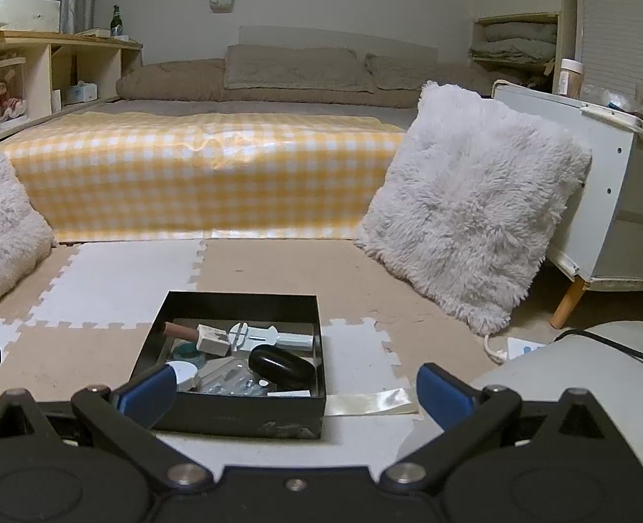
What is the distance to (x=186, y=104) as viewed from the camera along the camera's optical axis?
1496 mm

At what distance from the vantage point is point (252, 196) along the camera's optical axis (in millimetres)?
721

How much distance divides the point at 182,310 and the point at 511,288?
48.7 cm

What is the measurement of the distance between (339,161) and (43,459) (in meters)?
0.70

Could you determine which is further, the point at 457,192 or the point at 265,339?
the point at 457,192

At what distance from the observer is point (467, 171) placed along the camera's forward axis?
1.771 ft

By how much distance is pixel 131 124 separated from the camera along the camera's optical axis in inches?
27.78

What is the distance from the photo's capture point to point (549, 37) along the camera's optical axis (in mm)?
1283

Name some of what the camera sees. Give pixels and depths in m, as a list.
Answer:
- beige block [206,337]: 0.437 m
- black oval case [281,366]: 0.400 m
- white cabinet [618,207]: 0.411 m

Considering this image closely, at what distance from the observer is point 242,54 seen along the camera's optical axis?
5.481 feet

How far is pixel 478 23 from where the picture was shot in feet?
6.01

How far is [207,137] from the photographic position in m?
0.66

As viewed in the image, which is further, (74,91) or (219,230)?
(74,91)

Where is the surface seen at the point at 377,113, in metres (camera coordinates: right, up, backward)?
(0.258, 0.669, -1.594)

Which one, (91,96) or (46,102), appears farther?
(91,96)

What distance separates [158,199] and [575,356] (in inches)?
29.01

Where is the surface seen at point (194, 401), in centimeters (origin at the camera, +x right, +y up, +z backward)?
(-12.0, -13.2, -32.2)

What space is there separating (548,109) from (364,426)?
59.9 centimetres
